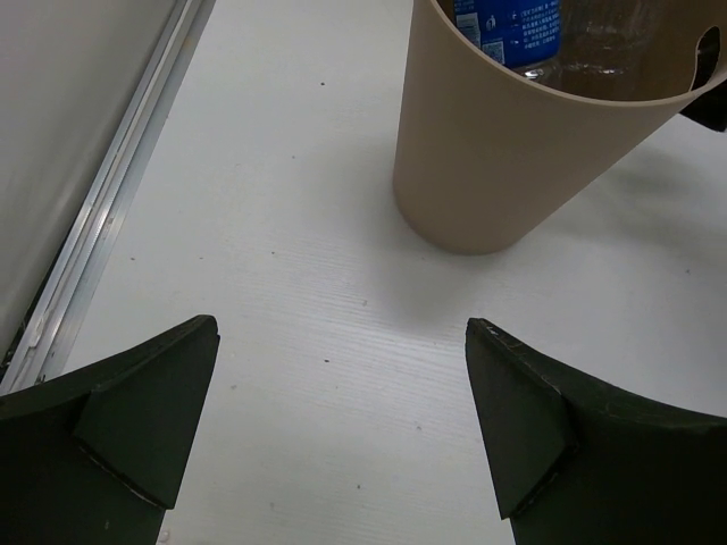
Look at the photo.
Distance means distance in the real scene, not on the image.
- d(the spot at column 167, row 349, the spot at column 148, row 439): 22 millimeters
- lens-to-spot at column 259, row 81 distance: 508 millimeters
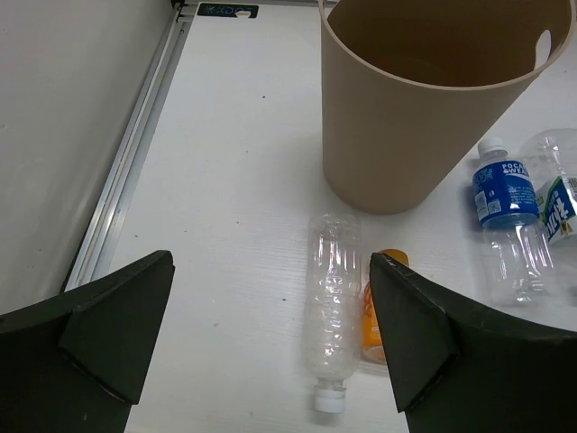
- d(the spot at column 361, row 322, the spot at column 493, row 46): 302 millimeters
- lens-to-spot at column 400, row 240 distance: 452 millimeters
